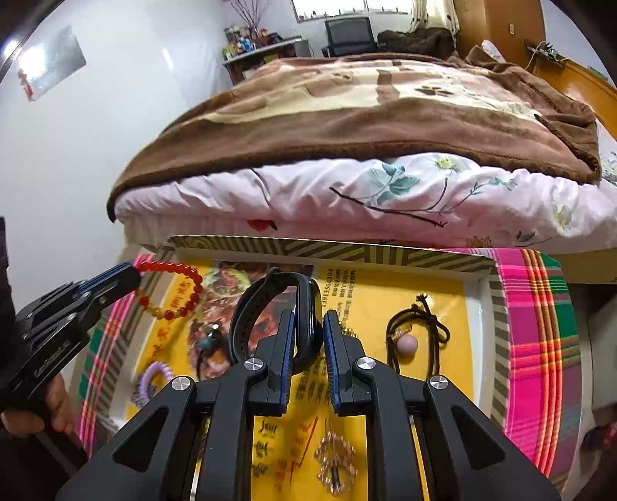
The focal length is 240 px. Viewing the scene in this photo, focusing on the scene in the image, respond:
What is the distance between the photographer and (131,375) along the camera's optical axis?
0.183 m

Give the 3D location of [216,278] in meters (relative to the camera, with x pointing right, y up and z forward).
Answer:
(-0.093, -0.021, 0.232)

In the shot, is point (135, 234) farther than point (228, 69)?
No

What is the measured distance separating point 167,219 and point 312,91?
0.593m

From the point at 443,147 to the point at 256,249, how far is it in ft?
1.272

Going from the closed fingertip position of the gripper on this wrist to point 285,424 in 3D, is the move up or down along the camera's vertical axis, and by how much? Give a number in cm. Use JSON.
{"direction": "down", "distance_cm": 8.0}

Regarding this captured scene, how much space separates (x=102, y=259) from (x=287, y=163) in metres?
1.226

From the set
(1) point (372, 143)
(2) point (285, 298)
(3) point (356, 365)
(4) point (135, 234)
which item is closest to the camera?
(3) point (356, 365)

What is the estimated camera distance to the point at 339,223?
0.388 m

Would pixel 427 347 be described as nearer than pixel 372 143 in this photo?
Yes

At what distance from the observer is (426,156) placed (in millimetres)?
348

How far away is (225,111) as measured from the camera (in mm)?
589

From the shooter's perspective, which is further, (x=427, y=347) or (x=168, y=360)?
(x=168, y=360)

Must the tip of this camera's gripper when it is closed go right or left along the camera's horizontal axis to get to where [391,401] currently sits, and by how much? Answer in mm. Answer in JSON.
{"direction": "right", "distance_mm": 24}

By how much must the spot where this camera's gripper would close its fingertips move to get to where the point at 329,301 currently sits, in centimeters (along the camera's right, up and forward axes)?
(1.8, 0.2, 5.9)

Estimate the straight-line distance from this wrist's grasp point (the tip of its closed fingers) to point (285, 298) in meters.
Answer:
0.073

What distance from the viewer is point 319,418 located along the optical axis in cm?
13.6

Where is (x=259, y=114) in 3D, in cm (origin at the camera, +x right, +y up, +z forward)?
(-13.7, 42.2, 59.2)

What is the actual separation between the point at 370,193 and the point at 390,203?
3.5cm

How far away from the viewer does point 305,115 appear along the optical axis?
1.765ft

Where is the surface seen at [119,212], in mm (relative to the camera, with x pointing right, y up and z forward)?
(-547, 135, 525)

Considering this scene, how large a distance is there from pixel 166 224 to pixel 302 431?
1.831 feet

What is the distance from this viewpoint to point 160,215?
1.643ft

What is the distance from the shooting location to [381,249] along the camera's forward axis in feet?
0.568

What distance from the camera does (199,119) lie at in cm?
57.0

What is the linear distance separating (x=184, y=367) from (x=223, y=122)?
653 millimetres

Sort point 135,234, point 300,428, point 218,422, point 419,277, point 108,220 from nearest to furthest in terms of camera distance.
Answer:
point 218,422 < point 300,428 < point 419,277 < point 135,234 < point 108,220
